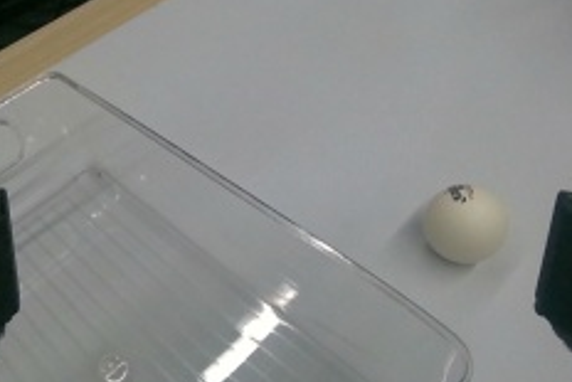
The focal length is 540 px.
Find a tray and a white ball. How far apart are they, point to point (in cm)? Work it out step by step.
Tray: pixel (208, 346), depth ≈ 27.3 cm
White ball: pixel (467, 215), depth ≈ 26.3 cm
Difference across the image ≈ 14.5 cm
Depth difference = 27.3 − 26.3 = 1.0 cm
Straight-line distance = √(difference across the image² + depth difference²) = √(14.5² + 1.0²) = 14.5 cm
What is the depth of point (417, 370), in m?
0.254
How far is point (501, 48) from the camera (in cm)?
40.7
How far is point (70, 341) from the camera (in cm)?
28.3
